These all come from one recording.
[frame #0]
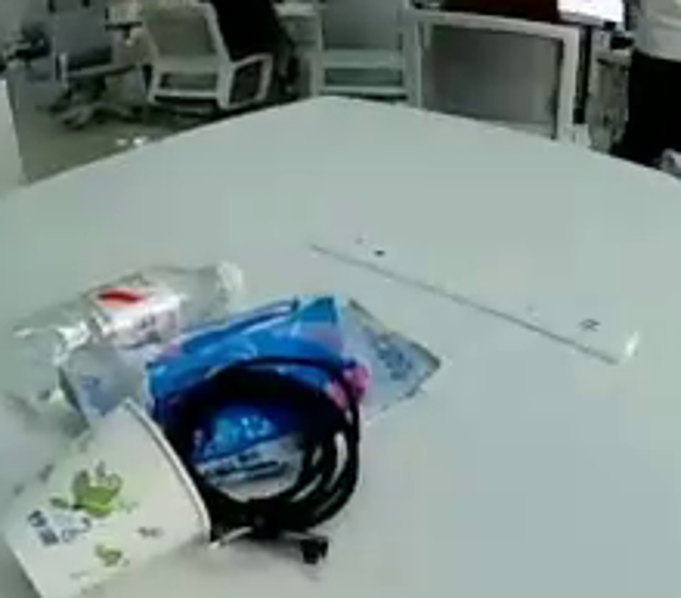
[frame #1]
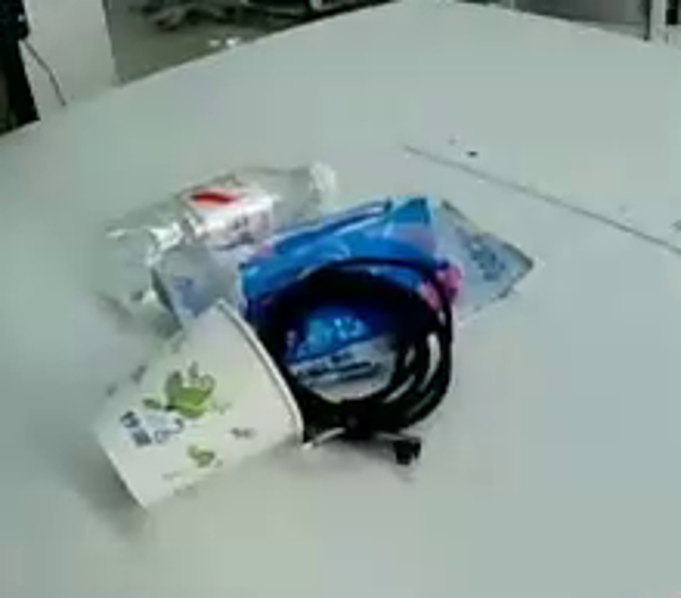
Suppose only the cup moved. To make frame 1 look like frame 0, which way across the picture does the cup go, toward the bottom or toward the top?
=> Toward the bottom
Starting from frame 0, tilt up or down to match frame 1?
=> Down
